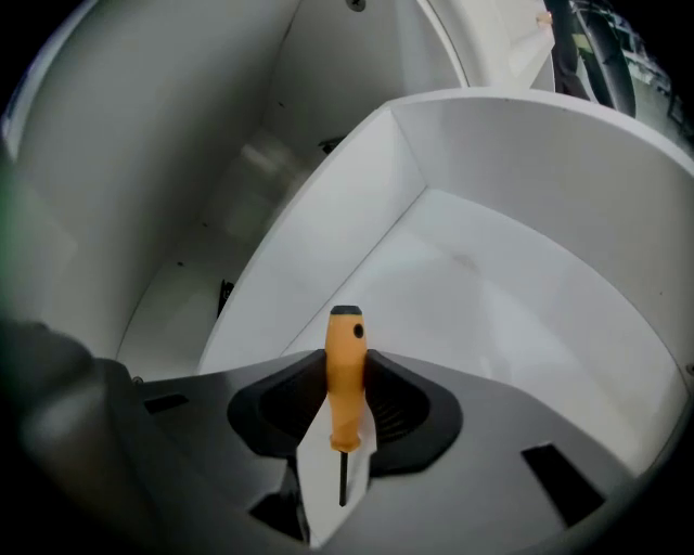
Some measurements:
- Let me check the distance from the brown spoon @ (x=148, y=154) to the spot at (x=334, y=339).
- Not in frame.
